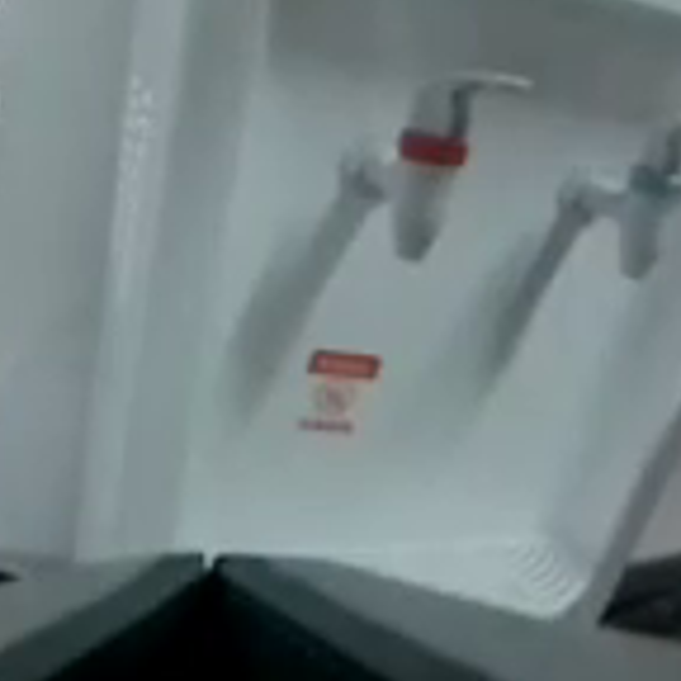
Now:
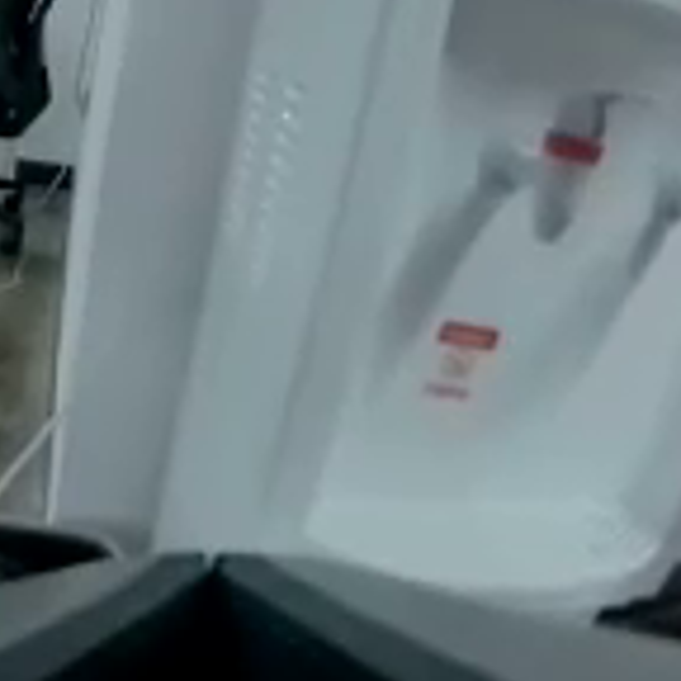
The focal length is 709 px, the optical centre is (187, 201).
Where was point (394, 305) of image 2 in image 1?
[251, 336]
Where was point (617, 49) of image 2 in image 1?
[495, 27]
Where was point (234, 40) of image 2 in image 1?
[118, 42]
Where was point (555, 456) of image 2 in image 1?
[465, 486]
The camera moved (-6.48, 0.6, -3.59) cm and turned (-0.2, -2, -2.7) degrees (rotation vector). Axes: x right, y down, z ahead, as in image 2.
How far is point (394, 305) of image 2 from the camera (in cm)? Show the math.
Same point in image 1: (251, 336)
Lens distortion: small
With the camera's turn undone = (251, 336) rotated by (0.2, 2, 2.7) degrees = (270, 337)
Disparity in x = 270 - 394 = -124 px
Pixels from centre = 270 - 187 = 83 px
Depth = (focal length · move right - pixels from centre · move ahead) / disparity = (709 · (-6.48) - 83 · (-3.59)) / (-124) = (-4594.32 - (-297.97)) / (-124) = -4296.35 / (-124) = 34.6 cm
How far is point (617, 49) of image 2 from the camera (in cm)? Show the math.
Same point in image 1: (495, 27)
Lens distortion: too large to triangulate
Depth by eye ≈ 30.0 cm
